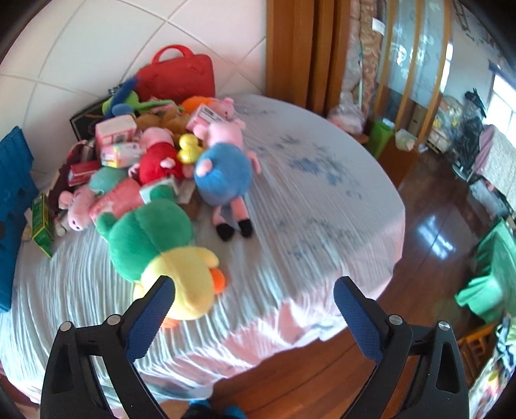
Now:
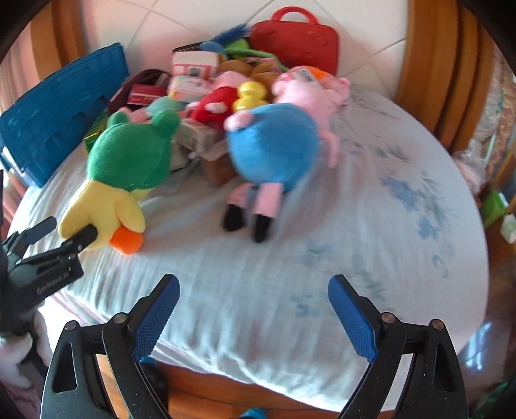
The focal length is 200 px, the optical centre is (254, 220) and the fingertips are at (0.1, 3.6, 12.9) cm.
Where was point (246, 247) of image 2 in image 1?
[245, 242]
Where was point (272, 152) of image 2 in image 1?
[232, 180]
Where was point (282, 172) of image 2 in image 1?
[241, 189]
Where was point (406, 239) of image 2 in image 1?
[326, 191]
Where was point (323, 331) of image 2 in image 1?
[316, 257]
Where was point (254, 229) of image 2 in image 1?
[241, 230]
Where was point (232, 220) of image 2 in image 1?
[225, 233]
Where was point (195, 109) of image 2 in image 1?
[148, 170]
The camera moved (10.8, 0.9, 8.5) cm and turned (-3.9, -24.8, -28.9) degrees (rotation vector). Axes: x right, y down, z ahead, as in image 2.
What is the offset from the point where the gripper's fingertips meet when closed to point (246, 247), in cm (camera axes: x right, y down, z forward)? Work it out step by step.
In image 1: (245, 242)
Lens distortion: small
Corrected for the turn = (245, 242) rotated by (3.9, 24.8, 28.9) degrees = (325, 245)
Disparity in x = 325 − 246 = 79 px
Pixels from centre = 325 − 254 = 71 px
Depth = (focal length × move right − pixels from centre × move ahead) ÷ disparity = (200 × 10.8 − 71 × 8.5) ÷ 79 = (2160 − 603.5) ÷ 79 = 1556.5 ÷ 79 = 19.7 cm
Right of the camera = (x − centre x) × depth ÷ focal length = (246 − 254) × 19.7 ÷ 200 = -0.8 cm
Down from the camera = (y − centre y) × depth ÷ focal length = (247 − 220) × 19.7 ÷ 200 = 2.7 cm
Offset = (right, down, depth) − fingertips = (-0.8, 2.7, 19.7) − (0.1, 3.6, 12.9) = (-0.9, -0.9, 6.8) cm
Would the fingertips close on that exact spot? no
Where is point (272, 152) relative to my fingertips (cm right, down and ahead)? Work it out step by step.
In image 1: (232, 180)
Lens distortion: small
Corrected for the turn = (232, 180) rotated by (3.9, 24.8, 28.9) degrees = (346, 179)
Disparity in x = 346 − 272 = 74 px
Pixels from centre = 346 − 254 = 92 px
Depth = (focal length × move right − pixels from centre × move ahead) ÷ disparity = (200 × 10.8 − 92 × 8.5) ÷ 74 = (2160 − 782) ÷ 74 = 1378 ÷ 74 = 18.6 cm
Right of the camera ≈ 1.7 cm
Down from the camera ≈ -6.6 cm
Offset = (right, down, depth) − fingertips = (1.7, -6.6, 18.6) − (0.1, 3.6, 12.9) = (1.6, -10.2, 5.7) cm
Would the fingertips close on that exact spot? no
